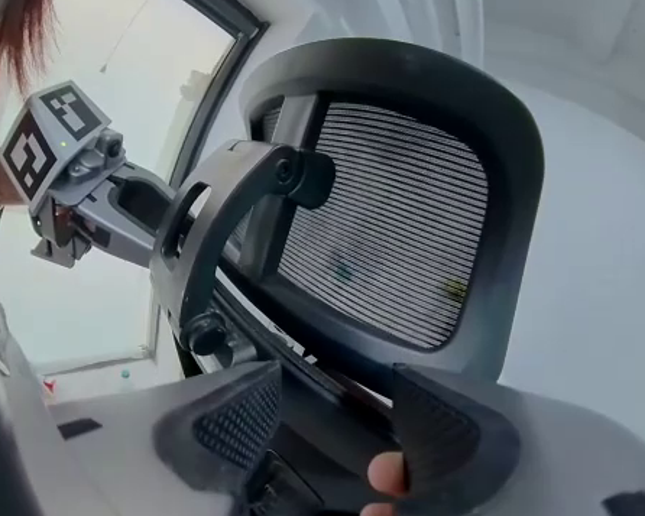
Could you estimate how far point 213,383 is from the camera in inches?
2.44

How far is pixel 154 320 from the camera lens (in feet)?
2.972

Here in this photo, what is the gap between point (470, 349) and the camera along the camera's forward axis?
97 mm

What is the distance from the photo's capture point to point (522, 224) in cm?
9.1

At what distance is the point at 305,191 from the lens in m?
0.118

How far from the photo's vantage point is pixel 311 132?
0.129 m

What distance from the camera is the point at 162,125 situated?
65.2 cm

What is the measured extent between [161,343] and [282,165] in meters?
1.228

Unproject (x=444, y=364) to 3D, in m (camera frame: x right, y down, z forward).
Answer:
(0.063, 0.056, 0.096)

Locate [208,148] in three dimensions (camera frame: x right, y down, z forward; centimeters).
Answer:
(-42.4, -40.7, 72.1)

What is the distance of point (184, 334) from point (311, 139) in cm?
13.4

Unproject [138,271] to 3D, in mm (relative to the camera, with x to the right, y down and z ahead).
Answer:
(-818, 54, 815)

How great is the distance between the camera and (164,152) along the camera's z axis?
2.283 feet

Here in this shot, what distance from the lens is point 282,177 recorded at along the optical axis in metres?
0.111
